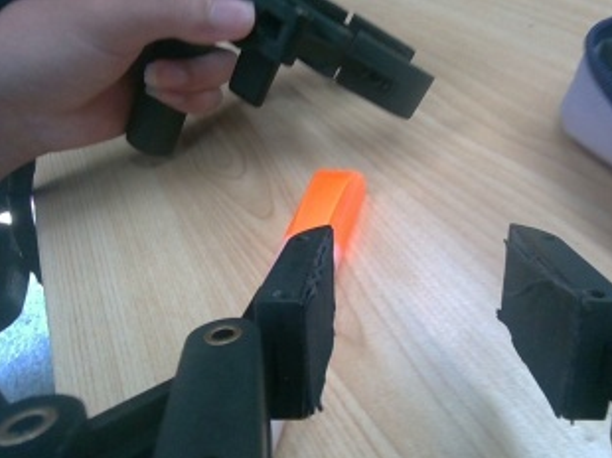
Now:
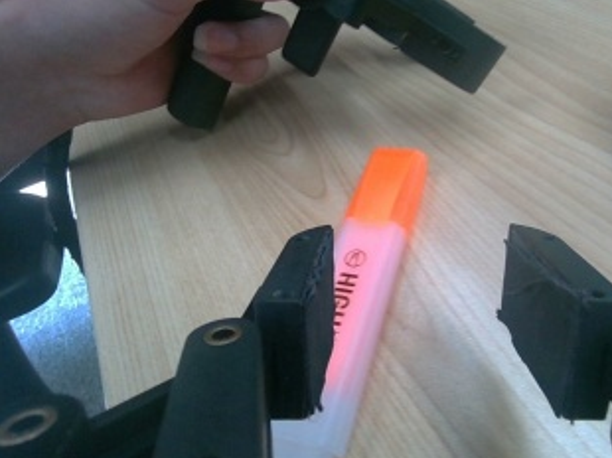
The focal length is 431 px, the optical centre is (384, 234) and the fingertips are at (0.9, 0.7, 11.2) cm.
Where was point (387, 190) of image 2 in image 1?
[326, 209]
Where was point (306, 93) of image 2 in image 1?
[260, 120]
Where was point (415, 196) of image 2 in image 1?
[353, 213]
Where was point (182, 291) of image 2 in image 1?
[136, 308]
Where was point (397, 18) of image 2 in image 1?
[328, 56]
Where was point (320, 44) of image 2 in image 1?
[263, 78]
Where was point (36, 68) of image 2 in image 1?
out of view
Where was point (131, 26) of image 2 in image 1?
[82, 67]
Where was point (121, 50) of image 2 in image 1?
[75, 88]
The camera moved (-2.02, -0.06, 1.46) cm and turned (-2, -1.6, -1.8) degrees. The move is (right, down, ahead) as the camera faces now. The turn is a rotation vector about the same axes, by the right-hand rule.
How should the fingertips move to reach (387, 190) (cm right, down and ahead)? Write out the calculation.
Same point in image 1: (326, 209)
Lens distortion: small
Corrected for the turn = (326, 209) rotated by (2, 1.6, 1.8) degrees = (339, 192)
Disparity in x = 339 − 387 = -48 px
Pixels from centre = 339 − 384 = -45 px
Depth = (focal length × move right − pixels from centre × move ahead) ÷ disparity = (431 × (-2.02) − (-45) × 1.46) ÷ (-48) = (-870.62 − (-65.7)) ÷ (-48) = -804.92 ÷ (-48) = 16.8 cm
Right of the camera = (x − centre x) × depth ÷ focal length = (387 − 384) × 16.8 ÷ 431 = 0.1 cm
Down from the camera = (y − centre y) × depth ÷ focal length = (190 − 234) × 16.8 ÷ 431 = -1.7 cm
From the fingertips = (right, down, depth) − fingertips = (0.1, -1.7, 16.8) − (0.9, 0.7, 11.2) = (-0.8, -2.4, 5.6) cm
Would the fingertips close on that exact spot? no
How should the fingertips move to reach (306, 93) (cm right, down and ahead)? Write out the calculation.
Same point in image 1: (260, 120)
Lens distortion: small
Corrected for the turn = (260, 120) rotated by (2, 1.6, 1.8) degrees = (276, 101)
Disparity in x = 276 − 306 = -30 px
Pixels from centre = 276 − 384 = -108 px
Depth = (focal length × move right − pixels from centre × move ahead) ÷ disparity = (431 × (-2.02) − (-108) × 1.46) ÷ (-30) = (-870.62 − (-157.68)) ÷ (-30) = -712.94 ÷ (-30) = 23.8 cm
Right of the camera = (x − centre x) × depth ÷ focal length = (306 − 384) × 23.8 ÷ 431 = -4.3 cm
Down from the camera = (y − centre y) × depth ÷ focal length = (93 − 234) × 23.8 ÷ 431 = -7.8 cm
From the fingertips = (right, down, depth) − fingertips = (-4.3, -7.8, 23.8) − (0.9, 0.7, 11.2) = (-5.2, -8.5, 12.6) cm
Would the fingertips close on that exact spot? no
